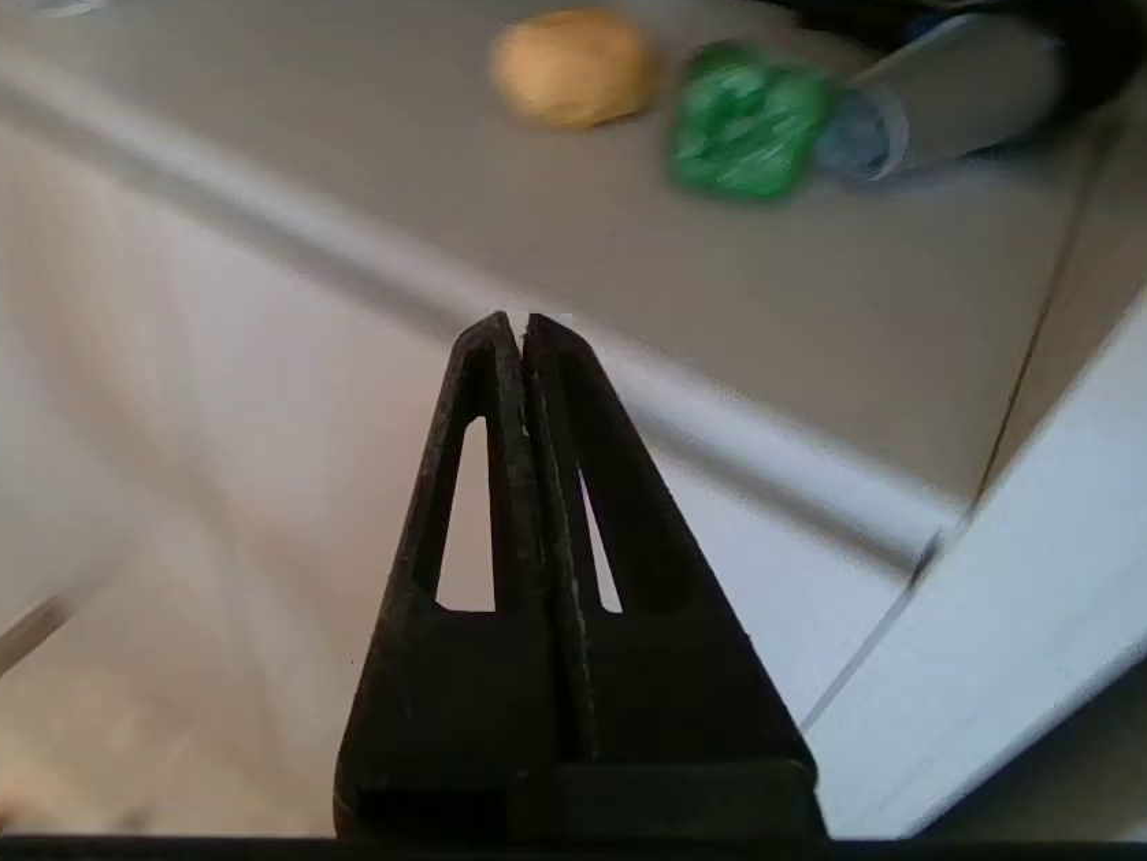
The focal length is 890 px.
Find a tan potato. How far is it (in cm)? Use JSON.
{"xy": [571, 58], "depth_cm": 45.2}
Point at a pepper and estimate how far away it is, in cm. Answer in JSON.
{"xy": [753, 110], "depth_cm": 40.0}
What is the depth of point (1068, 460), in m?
0.284
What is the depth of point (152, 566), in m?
0.933
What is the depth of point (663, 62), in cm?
51.9
